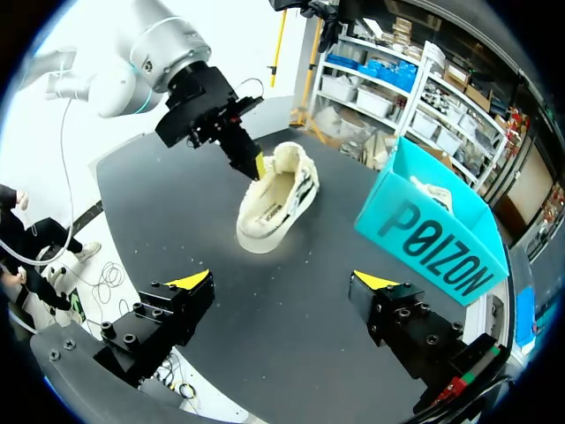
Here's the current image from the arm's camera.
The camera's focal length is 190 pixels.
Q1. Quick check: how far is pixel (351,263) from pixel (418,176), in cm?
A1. 37.1 cm

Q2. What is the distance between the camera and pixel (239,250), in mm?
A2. 306 mm

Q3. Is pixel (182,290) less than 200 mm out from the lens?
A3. yes

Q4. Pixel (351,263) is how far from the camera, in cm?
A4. 31.8 cm

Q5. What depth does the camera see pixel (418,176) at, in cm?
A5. 45.3 cm

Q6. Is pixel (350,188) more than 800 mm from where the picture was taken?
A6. no

